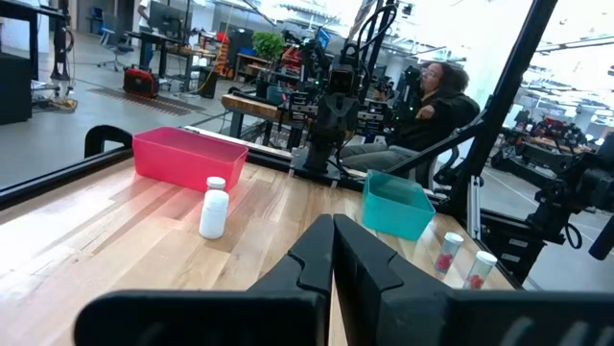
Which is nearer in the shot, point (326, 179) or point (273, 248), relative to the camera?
point (273, 248)

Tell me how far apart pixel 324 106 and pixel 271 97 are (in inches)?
54.09

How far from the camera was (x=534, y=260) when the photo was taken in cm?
77.7

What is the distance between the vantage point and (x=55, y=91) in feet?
11.617

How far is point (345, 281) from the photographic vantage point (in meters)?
0.085

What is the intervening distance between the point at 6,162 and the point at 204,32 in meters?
3.089

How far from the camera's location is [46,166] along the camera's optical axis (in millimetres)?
2260

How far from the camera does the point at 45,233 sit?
0.359 metres

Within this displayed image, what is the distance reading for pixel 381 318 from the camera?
6.2 cm

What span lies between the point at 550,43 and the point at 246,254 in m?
4.746

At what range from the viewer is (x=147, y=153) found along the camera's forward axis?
0.539 m

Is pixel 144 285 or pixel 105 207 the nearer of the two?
pixel 144 285

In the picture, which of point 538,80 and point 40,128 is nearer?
point 40,128

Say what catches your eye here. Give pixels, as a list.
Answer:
- person [436, 91]

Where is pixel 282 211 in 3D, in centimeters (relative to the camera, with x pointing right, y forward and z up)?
(-4.8, 56.8, -6.7)

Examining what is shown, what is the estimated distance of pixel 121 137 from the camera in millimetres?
618

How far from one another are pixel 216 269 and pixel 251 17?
4.672 metres

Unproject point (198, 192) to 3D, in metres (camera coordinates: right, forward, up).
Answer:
(-0.198, 0.554, -0.031)
